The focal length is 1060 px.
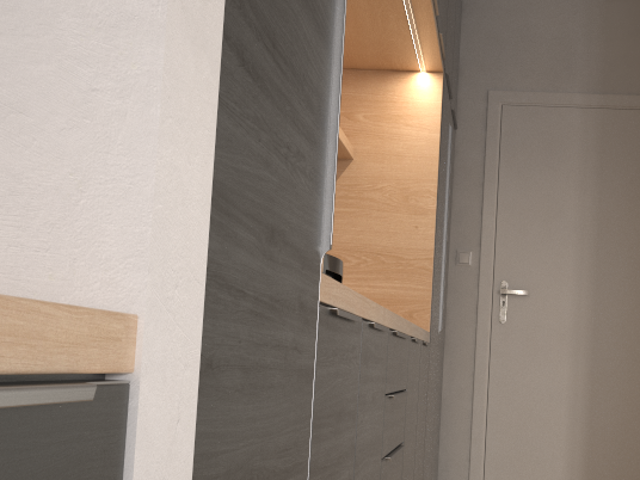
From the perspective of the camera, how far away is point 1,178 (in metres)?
0.79

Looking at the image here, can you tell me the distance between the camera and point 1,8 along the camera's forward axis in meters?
0.81

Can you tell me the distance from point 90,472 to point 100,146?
0.24m

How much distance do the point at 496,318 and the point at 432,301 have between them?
1188mm

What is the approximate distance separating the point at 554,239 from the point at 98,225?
4.65 meters

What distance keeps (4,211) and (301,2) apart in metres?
0.60

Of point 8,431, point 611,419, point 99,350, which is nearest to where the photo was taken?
point 8,431

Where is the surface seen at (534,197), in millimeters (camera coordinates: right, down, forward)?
(1078, -214, 5274)

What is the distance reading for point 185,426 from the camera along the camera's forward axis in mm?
872

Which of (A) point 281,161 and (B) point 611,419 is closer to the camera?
(A) point 281,161

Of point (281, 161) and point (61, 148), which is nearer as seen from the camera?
point (61, 148)

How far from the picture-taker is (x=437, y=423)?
4.93 m

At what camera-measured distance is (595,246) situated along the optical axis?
5.20 meters

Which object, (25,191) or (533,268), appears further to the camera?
(533,268)

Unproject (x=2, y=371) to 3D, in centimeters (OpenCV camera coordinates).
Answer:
(-16, 7, 56)

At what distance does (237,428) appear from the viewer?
3.47 ft

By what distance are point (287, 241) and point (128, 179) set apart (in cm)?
50

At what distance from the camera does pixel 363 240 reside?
414 cm

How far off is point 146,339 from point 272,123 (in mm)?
449

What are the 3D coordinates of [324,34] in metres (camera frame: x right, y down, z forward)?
(0.01, -0.28, 1.46)

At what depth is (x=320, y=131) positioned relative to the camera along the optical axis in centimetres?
146

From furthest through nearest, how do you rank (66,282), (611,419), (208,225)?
(611,419), (208,225), (66,282)

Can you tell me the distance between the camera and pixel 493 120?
5.35 metres
